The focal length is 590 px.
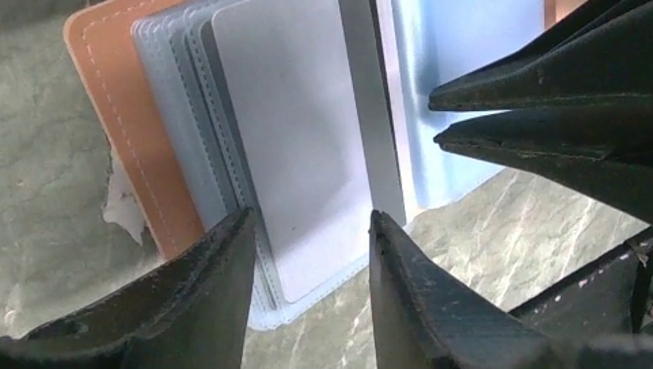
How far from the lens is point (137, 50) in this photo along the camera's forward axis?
127 mm

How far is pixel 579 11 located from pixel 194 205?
0.11 metres

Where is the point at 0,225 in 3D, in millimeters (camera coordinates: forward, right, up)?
(136, -75, -9)

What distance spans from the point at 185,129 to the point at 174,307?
0.06m

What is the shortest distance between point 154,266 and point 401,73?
8.9cm

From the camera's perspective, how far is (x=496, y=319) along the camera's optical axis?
3.21 inches

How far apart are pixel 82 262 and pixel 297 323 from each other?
7.8cm

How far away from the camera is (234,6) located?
0.13 meters

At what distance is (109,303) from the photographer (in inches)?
3.49

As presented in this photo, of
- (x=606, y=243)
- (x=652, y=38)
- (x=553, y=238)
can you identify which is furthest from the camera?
(x=606, y=243)

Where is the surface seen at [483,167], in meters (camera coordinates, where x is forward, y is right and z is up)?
(0.212, 0.057, 0.006)

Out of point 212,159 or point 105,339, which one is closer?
point 105,339

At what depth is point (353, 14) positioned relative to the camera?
0.15 metres

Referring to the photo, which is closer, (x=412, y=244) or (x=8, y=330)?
(x=412, y=244)

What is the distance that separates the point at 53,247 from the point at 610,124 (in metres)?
0.14

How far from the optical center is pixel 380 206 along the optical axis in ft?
0.60

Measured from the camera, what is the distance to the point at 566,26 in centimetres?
15.3

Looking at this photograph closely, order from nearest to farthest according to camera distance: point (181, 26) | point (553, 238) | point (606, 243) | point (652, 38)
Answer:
point (652, 38), point (181, 26), point (553, 238), point (606, 243)

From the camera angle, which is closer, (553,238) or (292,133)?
(292,133)

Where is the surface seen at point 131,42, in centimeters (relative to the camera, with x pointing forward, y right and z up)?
(12.7, -4.3, 3.1)

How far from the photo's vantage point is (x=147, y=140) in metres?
0.14

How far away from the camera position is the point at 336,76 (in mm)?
153

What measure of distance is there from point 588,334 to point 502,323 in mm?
290
